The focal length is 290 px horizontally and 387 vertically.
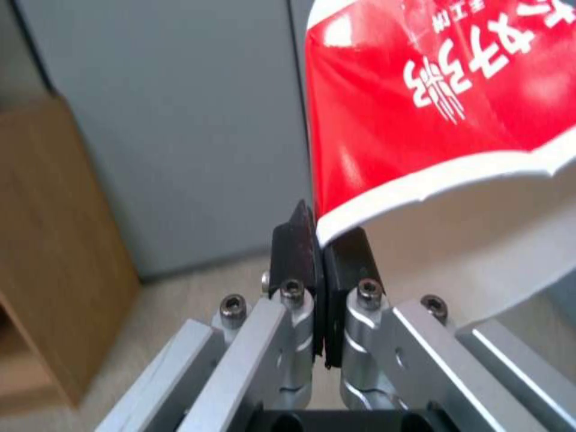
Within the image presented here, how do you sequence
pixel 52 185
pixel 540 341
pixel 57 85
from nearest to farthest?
1. pixel 540 341
2. pixel 52 185
3. pixel 57 85

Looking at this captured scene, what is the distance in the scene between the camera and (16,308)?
0.501 m

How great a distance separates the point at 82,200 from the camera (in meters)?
0.667

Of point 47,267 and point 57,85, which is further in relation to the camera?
point 57,85

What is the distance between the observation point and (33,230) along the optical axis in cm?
54.3

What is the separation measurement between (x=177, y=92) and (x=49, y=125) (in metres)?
0.263

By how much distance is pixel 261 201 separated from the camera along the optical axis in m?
0.788

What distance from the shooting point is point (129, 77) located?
679 millimetres

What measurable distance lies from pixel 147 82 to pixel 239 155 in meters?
0.249

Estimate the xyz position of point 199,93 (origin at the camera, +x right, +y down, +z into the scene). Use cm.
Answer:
(-21.0, -22.0, 69.3)

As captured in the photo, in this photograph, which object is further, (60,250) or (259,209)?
(259,209)

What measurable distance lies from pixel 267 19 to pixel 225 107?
17.7 centimetres

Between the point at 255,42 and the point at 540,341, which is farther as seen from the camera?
the point at 255,42

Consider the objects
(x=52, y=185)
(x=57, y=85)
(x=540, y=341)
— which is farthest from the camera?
(x=57, y=85)

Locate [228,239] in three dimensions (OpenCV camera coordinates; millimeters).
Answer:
(-168, 47, 830)

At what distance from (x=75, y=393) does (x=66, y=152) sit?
387 mm

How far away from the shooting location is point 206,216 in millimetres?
806

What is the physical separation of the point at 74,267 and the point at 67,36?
0.388m

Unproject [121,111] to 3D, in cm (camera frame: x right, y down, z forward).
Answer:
(-40.4, -19.3, 70.6)

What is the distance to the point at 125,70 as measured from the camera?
2.212ft

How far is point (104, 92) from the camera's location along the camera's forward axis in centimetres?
69.1

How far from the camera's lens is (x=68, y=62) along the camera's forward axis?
2.192 ft

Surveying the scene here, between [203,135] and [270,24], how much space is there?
255mm
